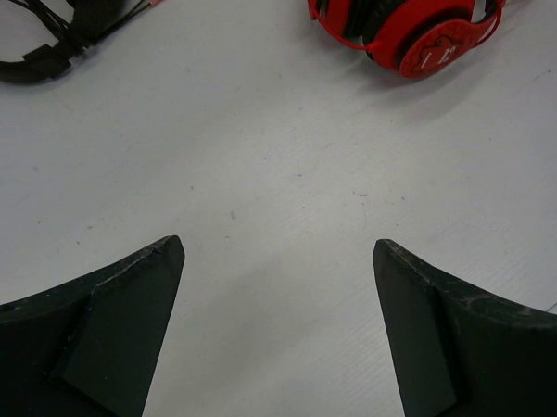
(1) Is 100 millimeters more than the distance from the fingertips to the headphones seen at (417,28)? Return a boolean.
Solution: False
